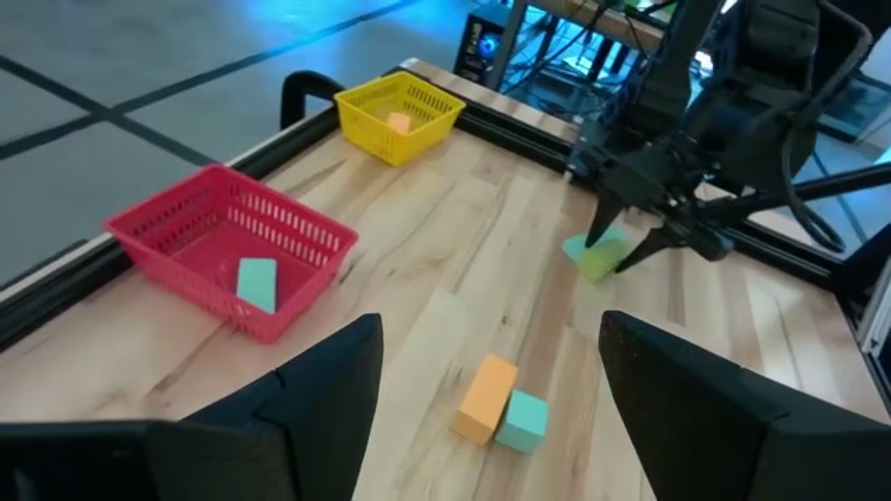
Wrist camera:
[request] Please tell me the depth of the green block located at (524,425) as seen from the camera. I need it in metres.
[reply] 0.327 m
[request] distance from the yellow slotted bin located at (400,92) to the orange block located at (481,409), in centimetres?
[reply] 49.4 cm
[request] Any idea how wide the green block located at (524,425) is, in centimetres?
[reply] 3.2 cm
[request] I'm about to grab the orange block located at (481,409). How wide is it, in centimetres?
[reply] 2.8 cm
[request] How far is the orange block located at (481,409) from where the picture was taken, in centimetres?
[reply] 32.9 cm
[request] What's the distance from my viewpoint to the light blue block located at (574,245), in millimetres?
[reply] 531 mm
